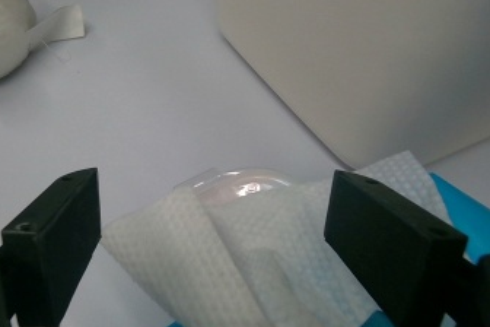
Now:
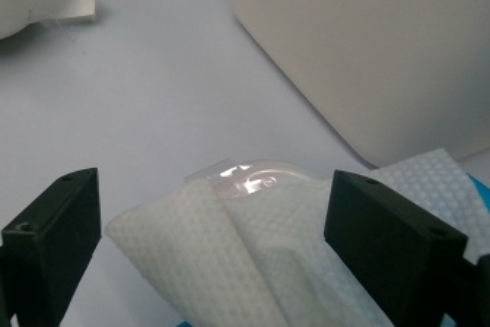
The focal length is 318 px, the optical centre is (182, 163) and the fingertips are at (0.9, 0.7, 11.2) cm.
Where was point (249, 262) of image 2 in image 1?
[228, 261]
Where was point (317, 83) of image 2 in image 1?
[297, 93]
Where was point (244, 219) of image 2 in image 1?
[228, 224]
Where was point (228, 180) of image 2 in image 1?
[213, 188]
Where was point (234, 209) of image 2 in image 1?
[218, 214]
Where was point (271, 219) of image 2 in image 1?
[254, 223]
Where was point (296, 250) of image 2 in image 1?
[277, 250]
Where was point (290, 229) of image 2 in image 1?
[272, 231]
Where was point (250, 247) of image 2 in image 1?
[232, 248]
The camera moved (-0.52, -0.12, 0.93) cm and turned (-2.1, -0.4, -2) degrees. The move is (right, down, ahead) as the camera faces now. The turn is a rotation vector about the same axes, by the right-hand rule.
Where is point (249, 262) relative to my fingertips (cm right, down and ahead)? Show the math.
In image 1: (228, 261)
Lens distortion: small
With the camera's turn undone = (228, 261) rotated by (2.1, 0.4, 2) degrees = (227, 250)
Disparity in x = 227 - 249 = -22 px
Pixels from centre = 227 - 182 = 45 px
Depth = (focal length * move right - pixels from centre * move ahead) / disparity = (318 * (-0.52) - 45 * 0.93) / (-22) = (-165.36 - 41.85) / (-22) = -207.21 / (-22) = 9.4 cm
Right of the camera = (x - centre x) * depth / focal length = (249 - 182) * 9.4 / 318 = 2.0 cm
Down from the camera = (y - centre y) * depth / focal length = (262 - 163) * 9.4 / 318 = 2.9 cm
Offset = (right, down, depth) - fingertips = (2.0, 2.9, 9.4) - (0.9, 0.7, 11.2) = (1.1, 2.2, -1.8) cm
Would the fingertips close on that exact spot? maybe
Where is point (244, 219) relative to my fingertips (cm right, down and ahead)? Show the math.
In image 1: (228, 224)
Lens distortion: small
With the camera's turn undone = (228, 224) rotated by (2.1, 0.4, 2) degrees = (228, 214)
Disparity in x = 228 - 244 = -16 px
Pixels from centre = 228 - 182 = 46 px
Depth = (focal length * move right - pixels from centre * move ahead) / disparity = (318 * (-0.52) - 46 * 0.93) / (-16) = (-165.36 - 42.78) / (-16) = -208.14 / (-16) = 13.0 cm
Right of the camera = (x - centre x) * depth / focal length = (244 - 182) * 13.0 / 318 = 2.5 cm
Down from the camera = (y - centre y) * depth / focal length = (219 - 163) * 13.0 / 318 = 2.3 cm
Offset = (right, down, depth) - fingertips = (2.5, 2.3, 13.0) - (0.9, 0.7, 11.2) = (1.6, 1.6, 1.8) cm
Would the fingertips close on that exact spot? no
